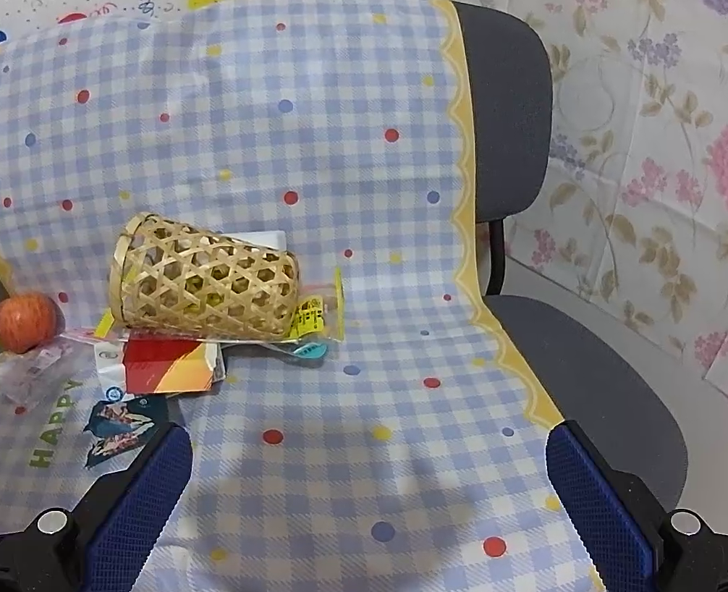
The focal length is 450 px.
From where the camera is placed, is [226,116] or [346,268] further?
[346,268]

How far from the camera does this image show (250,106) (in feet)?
1.402

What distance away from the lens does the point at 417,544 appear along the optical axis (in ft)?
0.826

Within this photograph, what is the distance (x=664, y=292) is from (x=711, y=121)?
23.5 centimetres

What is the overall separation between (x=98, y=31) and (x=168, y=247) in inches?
11.65

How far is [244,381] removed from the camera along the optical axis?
373 mm

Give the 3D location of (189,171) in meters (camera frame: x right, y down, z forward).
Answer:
(-0.184, -0.132, 0.434)

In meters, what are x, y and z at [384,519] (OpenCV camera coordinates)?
(0.013, 0.147, 0.267)

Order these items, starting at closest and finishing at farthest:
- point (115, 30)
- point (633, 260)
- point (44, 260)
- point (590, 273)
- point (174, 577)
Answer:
point (174, 577) → point (115, 30) → point (44, 260) → point (633, 260) → point (590, 273)

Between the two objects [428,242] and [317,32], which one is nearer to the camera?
[317,32]

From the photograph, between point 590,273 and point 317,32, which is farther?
point 590,273

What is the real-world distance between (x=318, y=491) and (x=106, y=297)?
348 millimetres

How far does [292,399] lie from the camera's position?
362 mm

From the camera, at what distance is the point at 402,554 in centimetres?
24.5

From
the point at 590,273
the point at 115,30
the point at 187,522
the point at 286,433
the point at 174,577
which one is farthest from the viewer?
the point at 590,273

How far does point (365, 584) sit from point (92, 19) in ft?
1.923

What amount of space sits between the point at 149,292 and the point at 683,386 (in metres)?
0.643

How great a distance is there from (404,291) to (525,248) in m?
0.292

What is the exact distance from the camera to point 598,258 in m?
0.580

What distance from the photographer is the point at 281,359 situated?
40.8 centimetres

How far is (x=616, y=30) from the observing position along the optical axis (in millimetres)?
438

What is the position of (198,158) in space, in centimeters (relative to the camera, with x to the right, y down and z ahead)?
(-17.4, -14.6, 43.3)

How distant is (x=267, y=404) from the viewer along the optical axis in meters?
0.351
